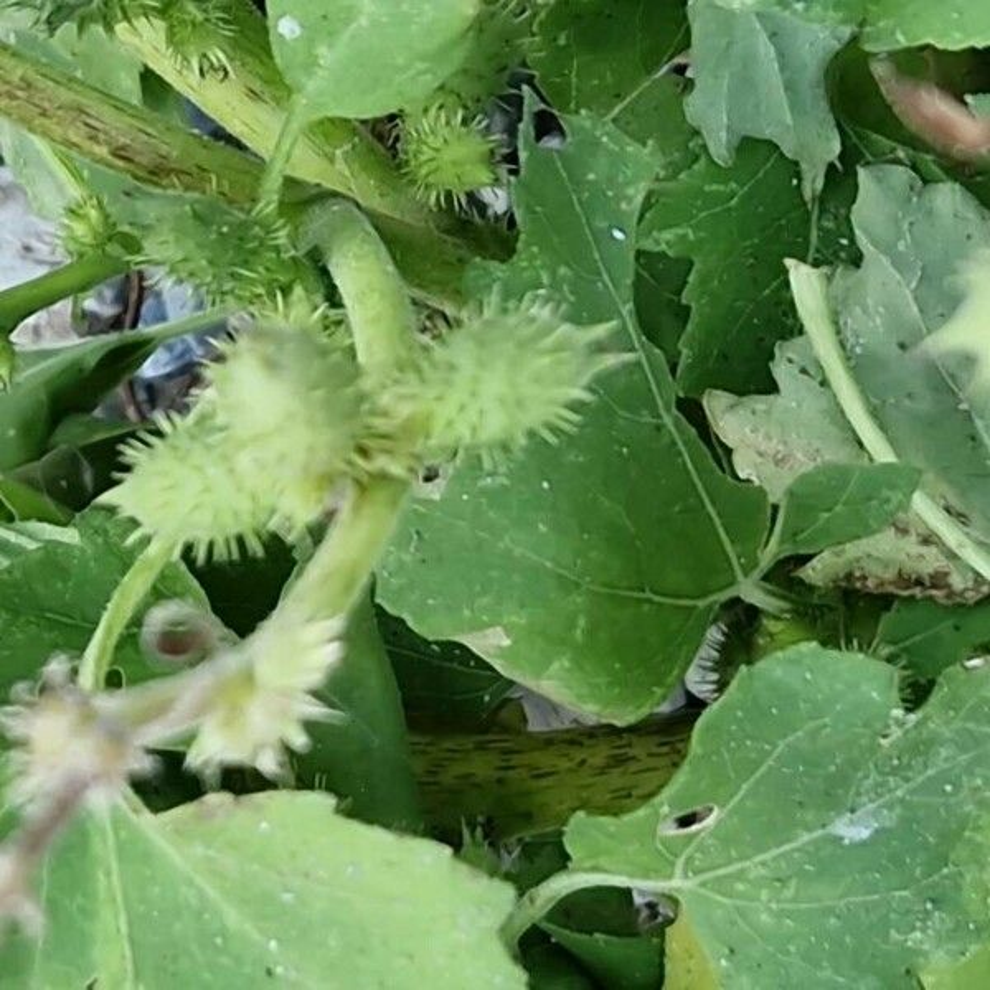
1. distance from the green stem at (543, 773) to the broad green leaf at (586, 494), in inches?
2.0 inches
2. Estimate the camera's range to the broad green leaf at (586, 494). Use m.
0.302 meters
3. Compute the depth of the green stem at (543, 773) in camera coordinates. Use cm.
33.9 centimeters
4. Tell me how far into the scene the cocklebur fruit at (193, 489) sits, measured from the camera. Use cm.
23.3 centimeters
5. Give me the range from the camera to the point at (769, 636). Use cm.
32.7 centimeters
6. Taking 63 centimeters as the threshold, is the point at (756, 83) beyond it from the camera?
No
